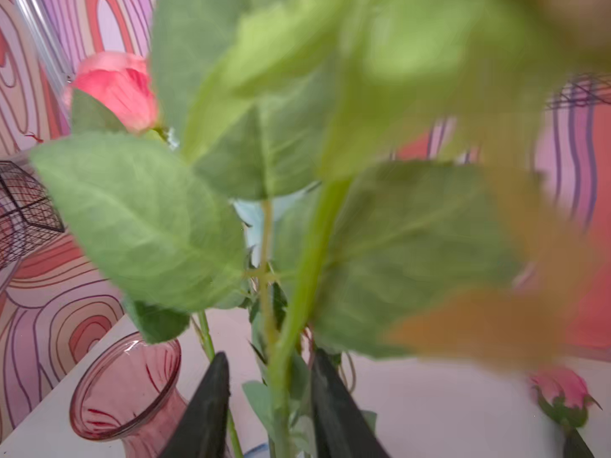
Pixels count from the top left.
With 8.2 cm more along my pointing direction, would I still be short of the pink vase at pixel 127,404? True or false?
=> true
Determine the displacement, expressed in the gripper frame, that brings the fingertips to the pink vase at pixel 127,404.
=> Shift 5.4 in left, 8.4 in down and 4.4 in forward.
